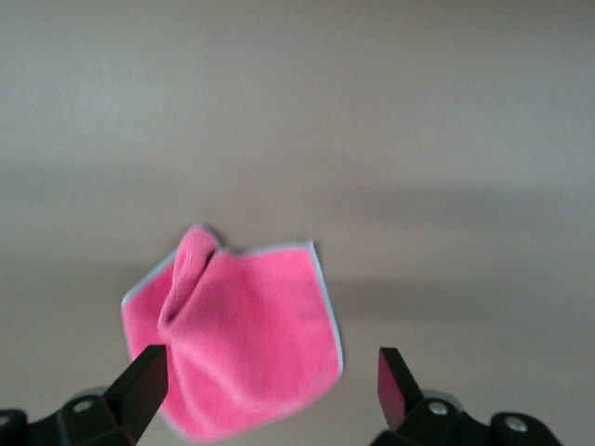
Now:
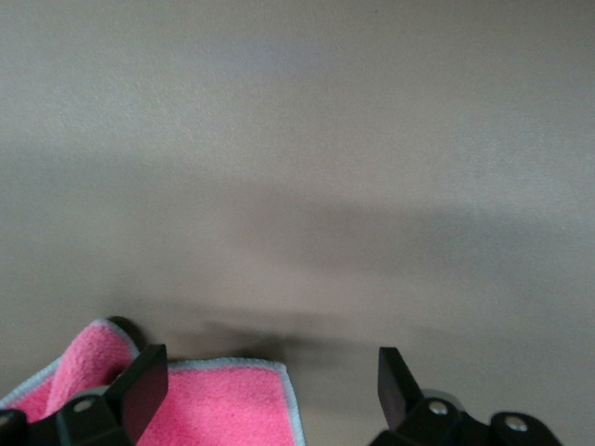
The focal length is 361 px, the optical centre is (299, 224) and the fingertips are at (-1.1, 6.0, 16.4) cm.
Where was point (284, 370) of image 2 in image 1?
[312, 246]
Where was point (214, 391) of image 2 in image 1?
[268, 267]
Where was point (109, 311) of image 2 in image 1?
[199, 220]
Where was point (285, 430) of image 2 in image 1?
[315, 288]
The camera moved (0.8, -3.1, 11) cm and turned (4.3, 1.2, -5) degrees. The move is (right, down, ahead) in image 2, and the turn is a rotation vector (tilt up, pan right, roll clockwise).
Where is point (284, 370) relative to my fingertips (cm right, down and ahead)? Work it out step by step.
In image 1: (312, 246)
Lens distortion: small
Corrected for the turn = (312, 246) rotated by (-4.3, -1.2, 5) degrees = (301, 274)
Parallax in y = 274 - 370 = -96 px
Pixels from centre = 274 - 224 = 50 px
Depth = (focal length * move down - pixels from centre * move ahead) / parallax = (361 * (-3.1) - 50 * 11) / (-96) = (-1119.1 - 550) / (-96) = -1669.1 / (-96) = 17.4 cm
Right of the camera = (x - centre x) * depth / focal length = (284 - 299) * 17.4 / 361 = -0.7 cm
Down from the camera = (y - centre y) * depth / focal length = (370 - 224) * 17.4 / 361 = 7.0 cm
Offset = (right, down, depth) - fingertips = (-0.7, 7.0, 17.4) - (-1.1, 6.0, 16.4) = (0.4, 1.0, 1.0) cm
Would the fingertips close on that exact spot? maybe
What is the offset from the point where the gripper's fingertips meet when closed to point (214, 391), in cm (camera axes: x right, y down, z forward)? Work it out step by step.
In image 1: (268, 267)
Lens distortion: small
Corrected for the turn = (268, 267) rotated by (-4.3, -1.2, 5) degrees = (255, 292)
Parallax in y = 292 - 391 = -99 px
Pixels from centre = 292 - 224 = 68 px
Depth = (focal length * move down - pixels from centre * move ahead) / parallax = (361 * (-3.1) - 68 * 11) / (-99) = (-1119.1 - 748) / (-99) = -1867.1 / (-99) = 18.9 cm
Right of the camera = (x - centre x) * depth / focal length = (214 - 299) * 18.9 / 361 = -4.5 cm
Down from the camera = (y - centre y) * depth / focal length = (391 - 224) * 18.9 / 361 = 8.7 cm
Offset = (right, down, depth) - fingertips = (-4.5, 8.7, 18.9) - (-1.1, 6.0, 16.4) = (-3.4, 2.7, 2.5) cm
Would the fingertips close on that exact spot? no
